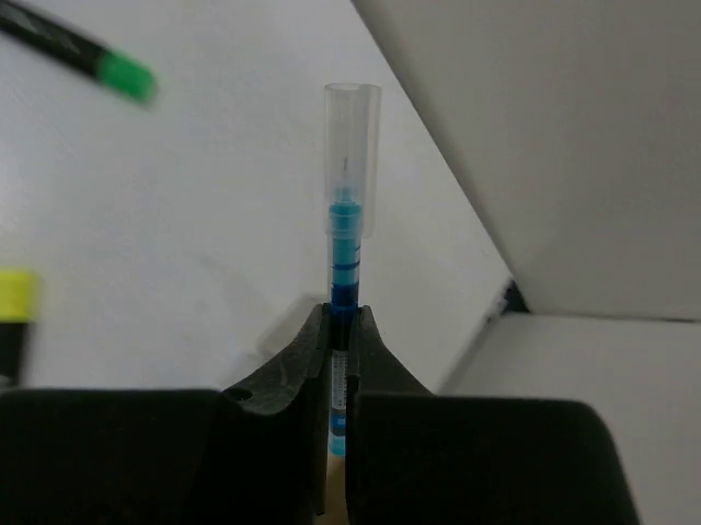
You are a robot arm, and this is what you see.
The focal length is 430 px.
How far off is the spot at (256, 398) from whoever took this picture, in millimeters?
around 71 mm
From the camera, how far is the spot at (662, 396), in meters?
around 0.423 m
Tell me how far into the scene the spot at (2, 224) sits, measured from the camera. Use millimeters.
around 293 mm
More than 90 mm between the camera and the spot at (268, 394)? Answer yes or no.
no
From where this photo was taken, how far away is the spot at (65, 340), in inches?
around 12.2 in
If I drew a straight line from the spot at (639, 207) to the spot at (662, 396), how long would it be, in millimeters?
around 190 mm
